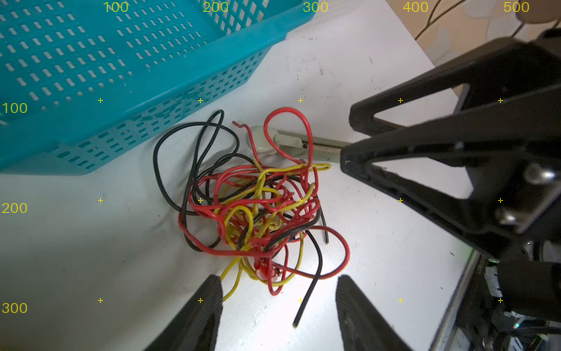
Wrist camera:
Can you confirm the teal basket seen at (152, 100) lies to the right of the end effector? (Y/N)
N
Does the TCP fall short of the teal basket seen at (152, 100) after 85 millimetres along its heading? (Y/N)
N
